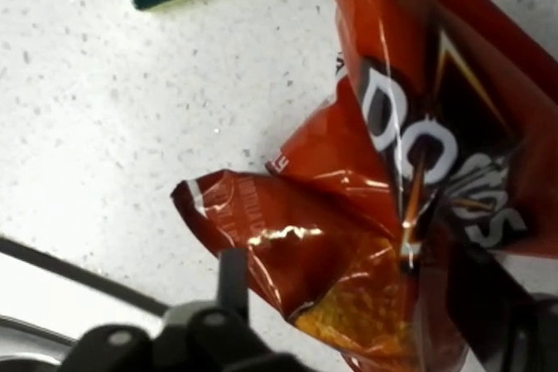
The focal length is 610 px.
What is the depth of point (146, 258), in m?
0.25
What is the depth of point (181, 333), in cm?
12.5
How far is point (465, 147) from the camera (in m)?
0.15
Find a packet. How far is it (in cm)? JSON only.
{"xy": [461, 131], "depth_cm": 15.1}
